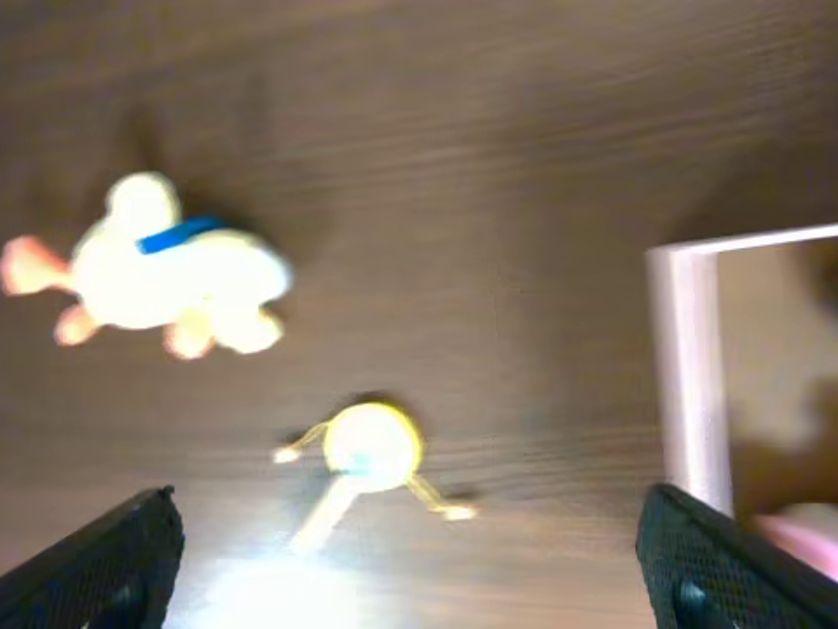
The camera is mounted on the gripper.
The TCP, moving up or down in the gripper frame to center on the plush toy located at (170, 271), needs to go 4.0cm down.
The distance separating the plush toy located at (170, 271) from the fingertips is 25.2cm.
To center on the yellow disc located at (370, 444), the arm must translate left.
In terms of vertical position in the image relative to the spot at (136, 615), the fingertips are further up.
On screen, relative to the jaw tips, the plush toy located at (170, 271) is higher.
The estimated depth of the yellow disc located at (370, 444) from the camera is 32.4cm.
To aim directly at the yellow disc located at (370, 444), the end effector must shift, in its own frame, down.
